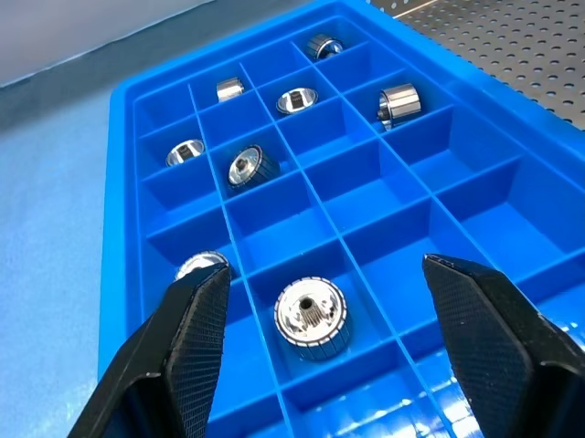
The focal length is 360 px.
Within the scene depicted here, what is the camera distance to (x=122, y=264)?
18.6 cm

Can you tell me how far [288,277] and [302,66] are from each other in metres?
0.208

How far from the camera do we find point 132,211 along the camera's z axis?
22.4cm

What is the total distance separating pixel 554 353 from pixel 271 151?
0.230 metres

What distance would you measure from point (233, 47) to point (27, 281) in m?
0.255

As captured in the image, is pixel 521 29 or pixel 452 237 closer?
pixel 452 237

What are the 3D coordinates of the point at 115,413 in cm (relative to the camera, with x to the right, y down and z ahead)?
(-2.8, 3.0, 5.6)

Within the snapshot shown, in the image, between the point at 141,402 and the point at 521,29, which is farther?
the point at 521,29

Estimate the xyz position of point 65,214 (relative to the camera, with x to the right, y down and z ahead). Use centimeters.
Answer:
(-20.1, -0.7, 31.7)

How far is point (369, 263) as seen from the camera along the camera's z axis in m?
0.218

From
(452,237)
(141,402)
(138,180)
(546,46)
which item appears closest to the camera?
(141,402)

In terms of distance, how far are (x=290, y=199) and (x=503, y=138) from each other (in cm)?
13.0

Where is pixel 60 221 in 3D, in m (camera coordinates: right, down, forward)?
(-0.203, -0.001, 0.313)

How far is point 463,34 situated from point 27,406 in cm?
46.2

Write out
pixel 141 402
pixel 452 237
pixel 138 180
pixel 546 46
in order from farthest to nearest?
pixel 546 46 > pixel 138 180 > pixel 452 237 > pixel 141 402

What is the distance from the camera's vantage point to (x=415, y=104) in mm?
252

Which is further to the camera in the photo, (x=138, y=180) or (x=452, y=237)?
(x=138, y=180)

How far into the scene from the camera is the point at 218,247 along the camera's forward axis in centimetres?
24.3

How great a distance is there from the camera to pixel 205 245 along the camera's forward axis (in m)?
0.239

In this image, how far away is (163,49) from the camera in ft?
1.630

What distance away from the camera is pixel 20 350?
237mm

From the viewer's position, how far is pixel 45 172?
371 mm

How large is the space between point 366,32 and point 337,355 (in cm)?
26.2
